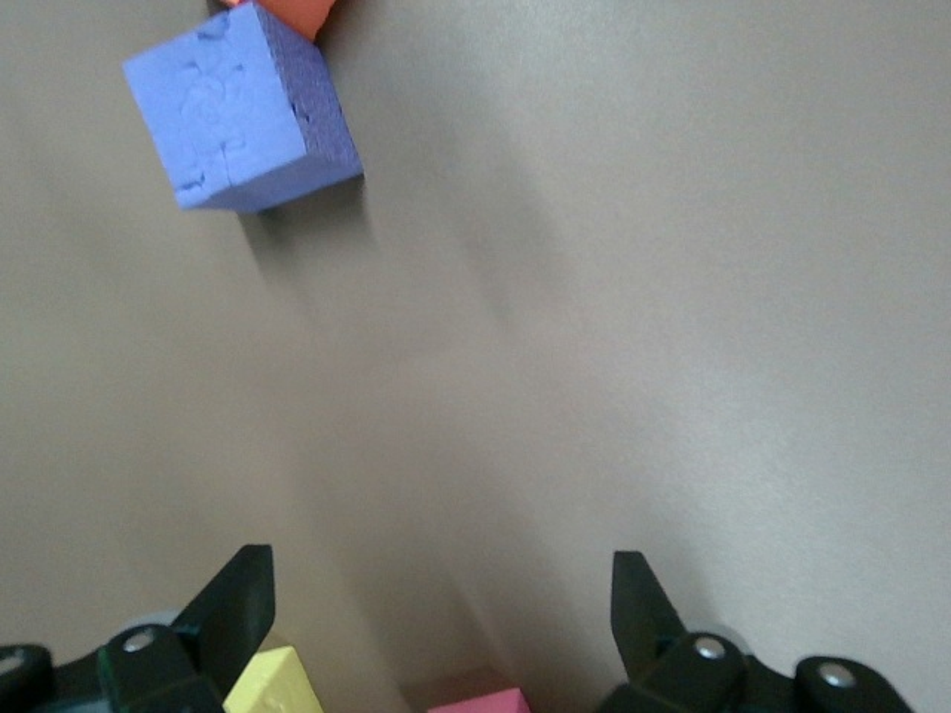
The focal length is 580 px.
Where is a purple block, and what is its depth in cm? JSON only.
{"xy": [239, 109], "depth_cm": 22.1}
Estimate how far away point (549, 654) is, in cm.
31.7
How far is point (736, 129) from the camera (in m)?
0.250
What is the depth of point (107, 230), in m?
0.303
